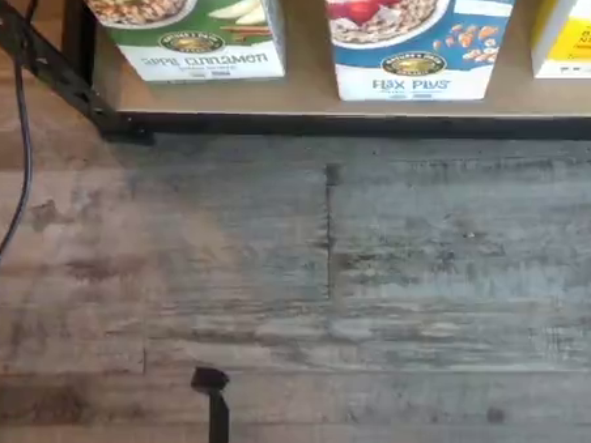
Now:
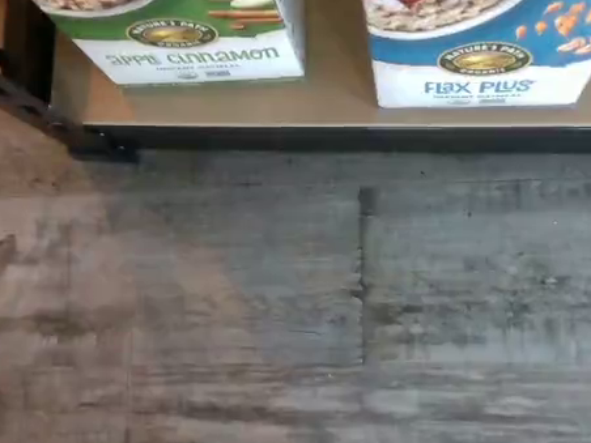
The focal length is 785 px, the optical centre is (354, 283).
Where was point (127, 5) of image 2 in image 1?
[163, 21]
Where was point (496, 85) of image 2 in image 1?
[423, 83]
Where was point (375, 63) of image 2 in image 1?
[337, 66]
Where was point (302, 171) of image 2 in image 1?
[282, 152]
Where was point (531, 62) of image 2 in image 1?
[446, 66]
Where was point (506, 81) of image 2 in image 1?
[430, 81]
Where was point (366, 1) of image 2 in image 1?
[331, 22]
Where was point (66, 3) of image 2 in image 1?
[119, 19]
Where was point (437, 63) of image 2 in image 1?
[380, 66]
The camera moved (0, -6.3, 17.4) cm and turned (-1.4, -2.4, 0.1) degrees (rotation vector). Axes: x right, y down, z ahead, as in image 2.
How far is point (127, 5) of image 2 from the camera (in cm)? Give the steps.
In image 1: (163, 21)
Lens distortion: small
With the camera's turn undone = (163, 21) rotated by (1.4, 2.4, -0.1) degrees = (196, 2)
Disparity in x = 196 - 127 = 69 px
Pixels from centre = 196 - 354 = -158 px
Depth = (focal length × move right - pixels from centre × move ahead) / disparity = (785 × 0 - (-158) × 17.4) / 69 = (0 - (-2749.2)) / 69 = 2749.2 / 69 = 39.8 cm
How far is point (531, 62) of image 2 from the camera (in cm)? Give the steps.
In image 1: (446, 66)
Lens distortion: small
With the camera's turn undone = (446, 66) rotated by (1.4, 2.4, -0.1) degrees = (480, 44)
Disparity in x = 480 - 531 = -51 px
Pixels from centre = 480 - 354 = 126 px
Depth = (focal length × move right - pixels from centre × move ahead) / disparity = (785 × 0 - 126 × 17.4) / (-51) = (0 - 2192.4) / (-51) = -2192.4 / (-51) = 43.0 cm
